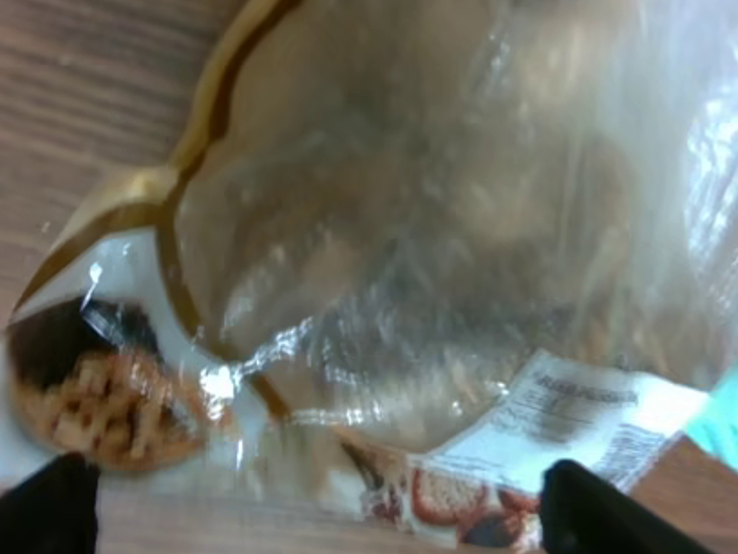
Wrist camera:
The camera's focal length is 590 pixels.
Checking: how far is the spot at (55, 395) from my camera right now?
3.7 inches
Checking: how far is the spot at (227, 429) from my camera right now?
4.2 inches
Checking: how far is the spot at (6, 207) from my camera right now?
5.0 inches
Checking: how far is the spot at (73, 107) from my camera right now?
4.6 inches
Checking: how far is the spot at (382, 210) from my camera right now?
4.6 inches
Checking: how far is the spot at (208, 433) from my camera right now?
4.2 inches
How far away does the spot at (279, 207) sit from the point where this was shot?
4.4 inches
